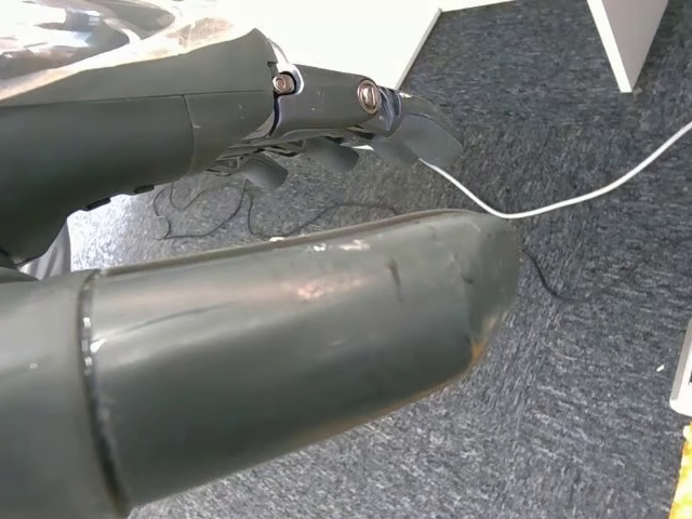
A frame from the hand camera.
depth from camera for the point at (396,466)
approx. 61.2 cm
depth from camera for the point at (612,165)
approx. 67.1 cm
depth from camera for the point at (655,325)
approx. 54.6 cm
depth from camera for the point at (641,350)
approx. 54.1 cm
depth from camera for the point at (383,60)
approx. 105.2 cm
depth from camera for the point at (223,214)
approx. 110.5 cm
